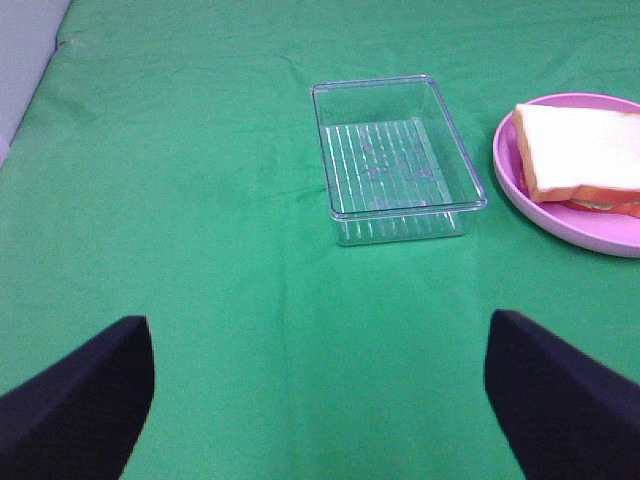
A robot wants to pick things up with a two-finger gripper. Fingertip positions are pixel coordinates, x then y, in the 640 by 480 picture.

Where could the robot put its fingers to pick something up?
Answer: [[421, 152], [473, 151]]

